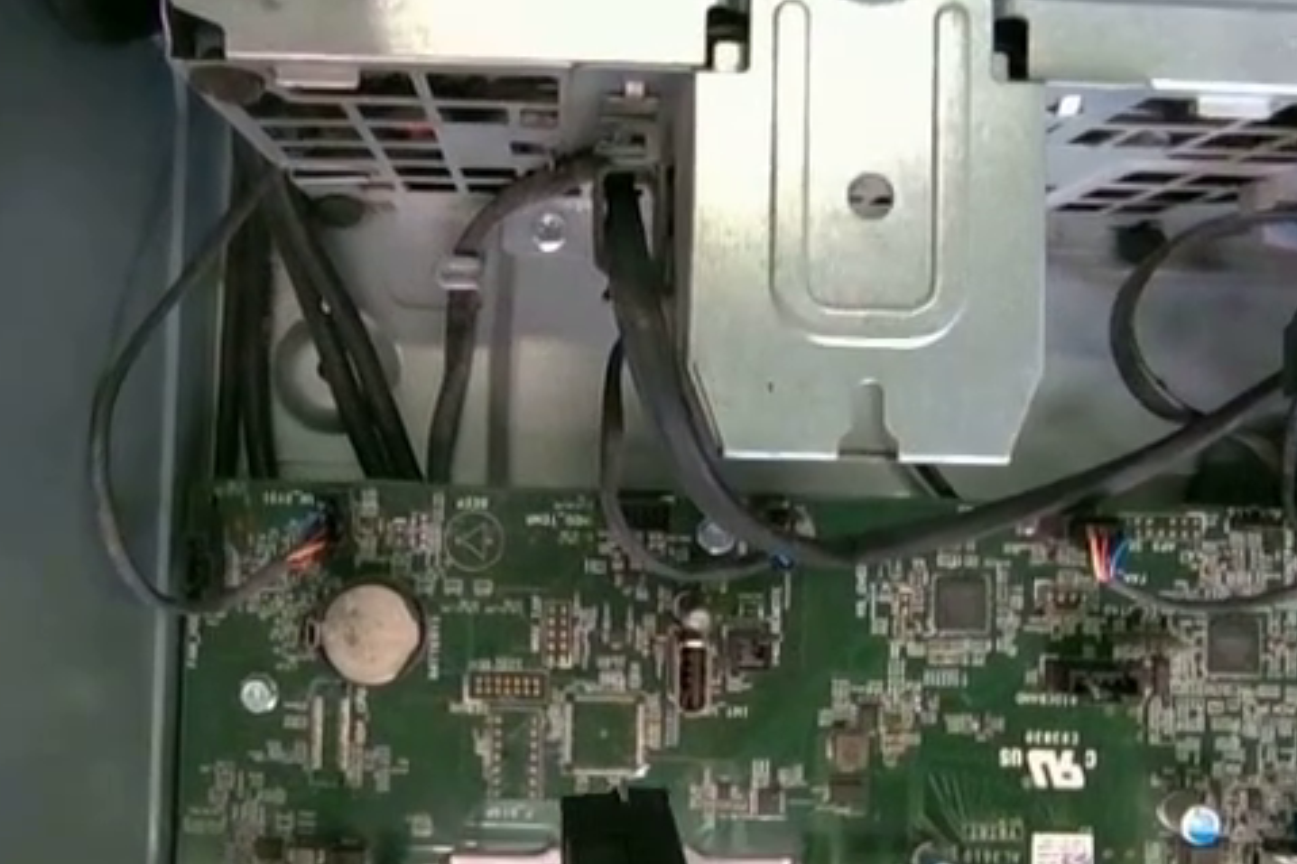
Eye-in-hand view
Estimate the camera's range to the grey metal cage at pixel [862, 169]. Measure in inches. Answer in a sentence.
From the viewpoint of this photo, the grey metal cage at pixel [862, 169] is 5.7 inches away.
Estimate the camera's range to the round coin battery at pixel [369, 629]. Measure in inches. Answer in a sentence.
From the viewpoint of this photo, the round coin battery at pixel [369, 629] is 8.6 inches away.
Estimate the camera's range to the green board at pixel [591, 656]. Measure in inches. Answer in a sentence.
From the viewpoint of this photo, the green board at pixel [591, 656] is 8.8 inches away.
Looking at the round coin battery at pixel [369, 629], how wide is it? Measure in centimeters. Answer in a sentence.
The true width of the round coin battery at pixel [369, 629] is 2.0 centimeters.
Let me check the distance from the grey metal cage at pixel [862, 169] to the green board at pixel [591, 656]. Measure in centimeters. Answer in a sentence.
The distance of the grey metal cage at pixel [862, 169] from the green board at pixel [591, 656] is about 12.1 centimeters.
